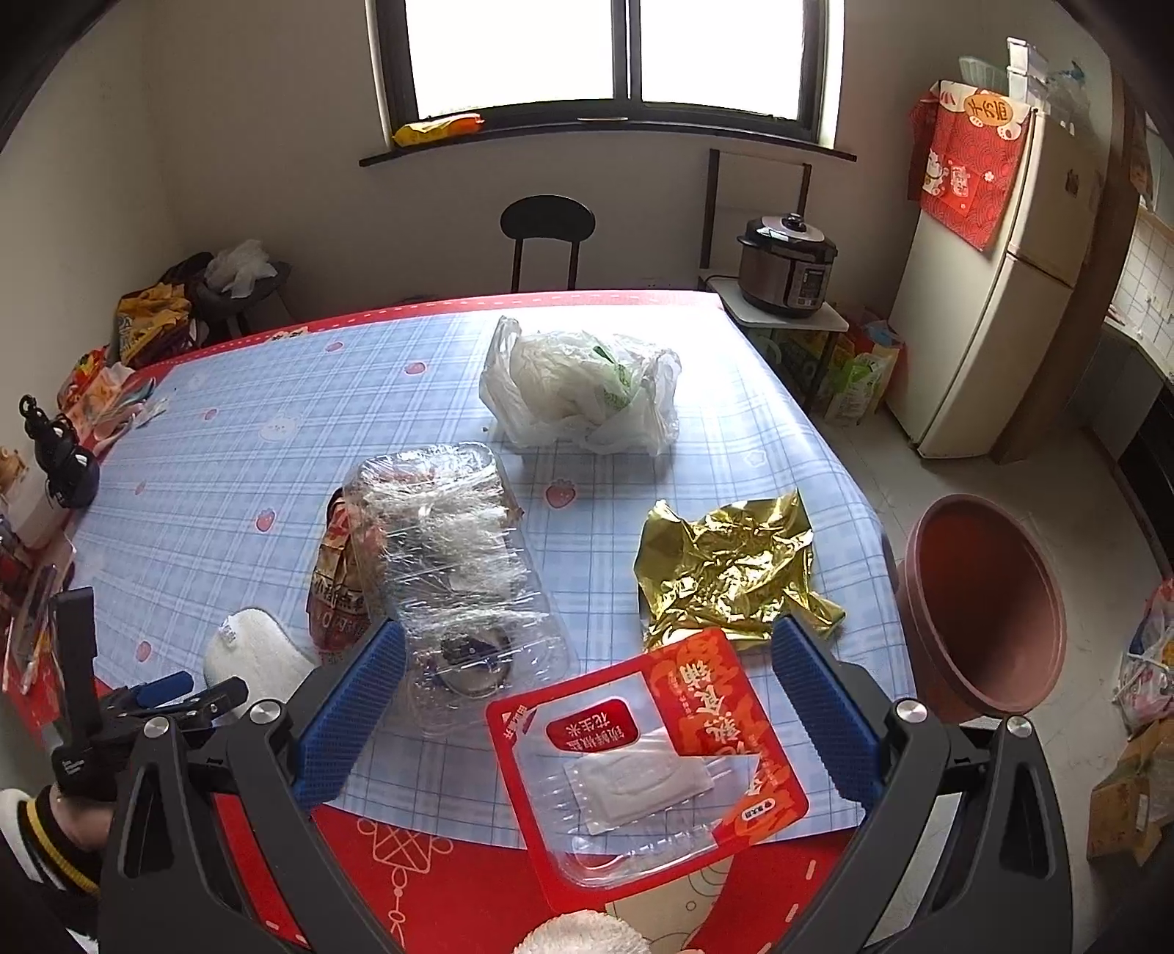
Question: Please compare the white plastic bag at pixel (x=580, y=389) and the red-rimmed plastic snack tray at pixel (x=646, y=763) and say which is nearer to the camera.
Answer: red-rimmed plastic snack tray

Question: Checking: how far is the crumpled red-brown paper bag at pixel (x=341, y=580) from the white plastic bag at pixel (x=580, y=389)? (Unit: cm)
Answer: 23.4

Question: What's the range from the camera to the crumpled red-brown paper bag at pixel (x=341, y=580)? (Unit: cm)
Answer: 24.9

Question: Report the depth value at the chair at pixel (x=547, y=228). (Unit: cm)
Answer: 95.6

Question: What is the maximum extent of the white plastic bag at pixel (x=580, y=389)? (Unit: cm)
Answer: 17.7

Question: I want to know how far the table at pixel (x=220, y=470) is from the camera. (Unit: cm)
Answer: 42.1

